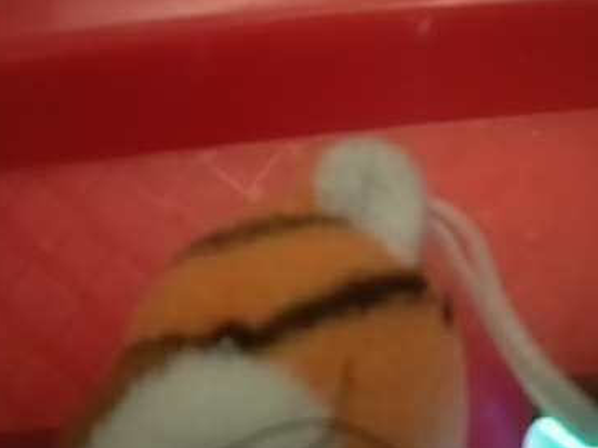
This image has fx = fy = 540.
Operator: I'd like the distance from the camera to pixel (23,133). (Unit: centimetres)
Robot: Depth: 7.2 centimetres.
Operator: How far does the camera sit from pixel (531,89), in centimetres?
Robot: Maybe 6.9 centimetres.
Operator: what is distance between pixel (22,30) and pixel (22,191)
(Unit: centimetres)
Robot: Roughly 2.3 centimetres in a straight line.
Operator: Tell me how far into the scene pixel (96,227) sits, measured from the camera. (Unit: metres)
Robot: I'd say 0.075 metres.
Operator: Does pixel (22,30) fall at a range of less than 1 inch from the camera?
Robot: no
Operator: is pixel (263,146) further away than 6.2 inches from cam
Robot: no
